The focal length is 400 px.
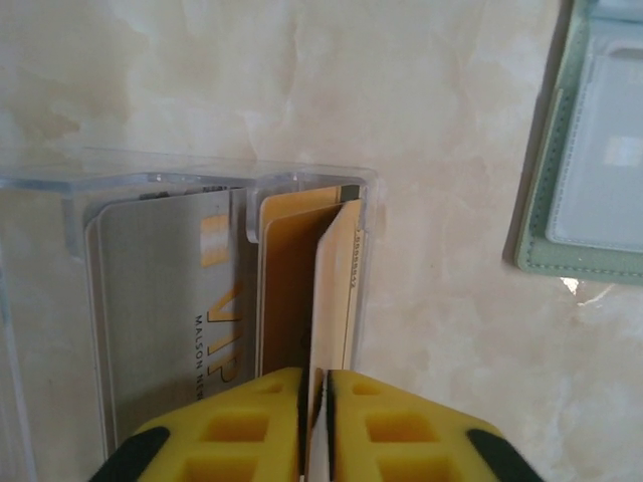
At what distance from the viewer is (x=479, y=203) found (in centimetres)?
13.0

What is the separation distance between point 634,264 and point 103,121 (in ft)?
0.606

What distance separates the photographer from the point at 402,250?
136 millimetres

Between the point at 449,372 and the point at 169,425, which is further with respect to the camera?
the point at 449,372

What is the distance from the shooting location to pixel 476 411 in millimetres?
151

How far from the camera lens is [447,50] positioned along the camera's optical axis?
0.391ft

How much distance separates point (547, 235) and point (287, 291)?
3.65 inches

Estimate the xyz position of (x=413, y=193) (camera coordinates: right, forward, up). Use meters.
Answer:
(0.033, 0.131, 0.017)

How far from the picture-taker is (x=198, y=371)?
88 mm

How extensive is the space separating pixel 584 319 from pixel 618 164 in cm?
5.5

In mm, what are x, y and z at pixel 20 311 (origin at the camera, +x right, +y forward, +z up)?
(-115, 153, -26)

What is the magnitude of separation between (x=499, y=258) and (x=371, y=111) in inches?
2.60

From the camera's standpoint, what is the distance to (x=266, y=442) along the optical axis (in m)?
0.061

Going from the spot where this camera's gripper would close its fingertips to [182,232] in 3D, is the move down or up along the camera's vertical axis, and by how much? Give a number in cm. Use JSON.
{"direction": "up", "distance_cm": 3.7}

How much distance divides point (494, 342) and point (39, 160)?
0.572 ft

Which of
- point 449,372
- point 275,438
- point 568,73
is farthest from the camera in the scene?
point 449,372

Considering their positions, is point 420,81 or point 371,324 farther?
point 371,324

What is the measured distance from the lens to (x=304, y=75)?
124mm

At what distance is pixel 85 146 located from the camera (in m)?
0.134

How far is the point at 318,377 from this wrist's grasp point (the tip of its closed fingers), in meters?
0.015

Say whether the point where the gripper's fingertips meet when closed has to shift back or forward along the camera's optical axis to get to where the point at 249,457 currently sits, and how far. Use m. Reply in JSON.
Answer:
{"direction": "back", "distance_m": 0.036}

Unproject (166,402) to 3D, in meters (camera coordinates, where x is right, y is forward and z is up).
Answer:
(-0.031, 0.082, -0.033)

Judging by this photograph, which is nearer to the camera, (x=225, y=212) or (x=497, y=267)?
(x=225, y=212)

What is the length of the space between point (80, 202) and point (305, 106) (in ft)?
0.280

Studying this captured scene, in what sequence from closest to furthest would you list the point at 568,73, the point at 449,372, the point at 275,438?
1. the point at 275,438
2. the point at 568,73
3. the point at 449,372

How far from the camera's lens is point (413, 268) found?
5.42 inches

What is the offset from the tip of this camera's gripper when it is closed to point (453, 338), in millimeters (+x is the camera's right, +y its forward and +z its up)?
(50, 50, 0)
